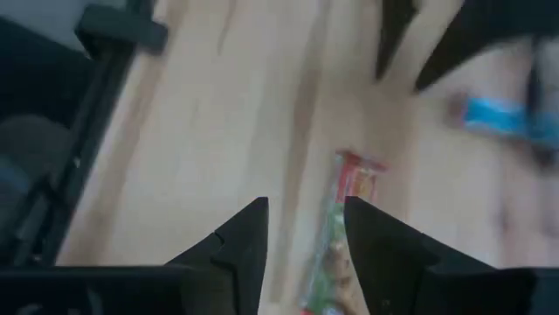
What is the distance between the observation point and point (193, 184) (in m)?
0.198

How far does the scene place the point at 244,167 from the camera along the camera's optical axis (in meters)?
0.209

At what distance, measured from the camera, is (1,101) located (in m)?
0.180

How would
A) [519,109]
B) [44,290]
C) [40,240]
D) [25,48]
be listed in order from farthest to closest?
[519,109]
[25,48]
[40,240]
[44,290]

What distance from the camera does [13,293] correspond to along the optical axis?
0.116ft

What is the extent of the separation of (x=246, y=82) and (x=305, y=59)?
0.057 meters

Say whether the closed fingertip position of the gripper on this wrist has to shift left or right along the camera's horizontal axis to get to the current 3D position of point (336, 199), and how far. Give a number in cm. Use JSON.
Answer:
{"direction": "right", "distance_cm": 3.3}

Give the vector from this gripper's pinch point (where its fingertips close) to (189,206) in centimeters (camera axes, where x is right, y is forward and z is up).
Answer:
(-7.3, 8.4, -1.4)

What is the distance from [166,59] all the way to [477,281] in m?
0.228

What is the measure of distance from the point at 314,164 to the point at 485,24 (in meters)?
0.143

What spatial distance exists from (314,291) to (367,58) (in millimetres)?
203

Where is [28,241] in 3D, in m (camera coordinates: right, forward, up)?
(-0.149, 0.166, -0.048)

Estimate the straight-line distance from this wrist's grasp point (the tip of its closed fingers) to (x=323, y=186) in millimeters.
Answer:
113

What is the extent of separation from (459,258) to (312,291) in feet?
0.512

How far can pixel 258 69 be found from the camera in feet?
0.757

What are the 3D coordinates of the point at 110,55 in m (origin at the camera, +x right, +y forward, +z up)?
(-0.124, 0.204, 0.075)

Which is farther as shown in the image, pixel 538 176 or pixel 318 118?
pixel 538 176

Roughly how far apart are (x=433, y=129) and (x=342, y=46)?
0.112 m

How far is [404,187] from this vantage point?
23.7 cm

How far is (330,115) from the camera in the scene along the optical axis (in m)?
0.236

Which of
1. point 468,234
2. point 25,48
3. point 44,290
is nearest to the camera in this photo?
point 44,290

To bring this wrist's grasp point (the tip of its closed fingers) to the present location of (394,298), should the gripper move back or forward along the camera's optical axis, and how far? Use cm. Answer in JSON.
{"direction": "back", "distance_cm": 4.0}

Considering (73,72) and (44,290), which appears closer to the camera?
(44,290)

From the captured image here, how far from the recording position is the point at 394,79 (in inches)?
10.28

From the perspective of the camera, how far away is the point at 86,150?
0.185 m

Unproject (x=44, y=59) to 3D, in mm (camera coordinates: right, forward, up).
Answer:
(-162, 192, 68)

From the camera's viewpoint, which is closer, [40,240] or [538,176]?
[40,240]
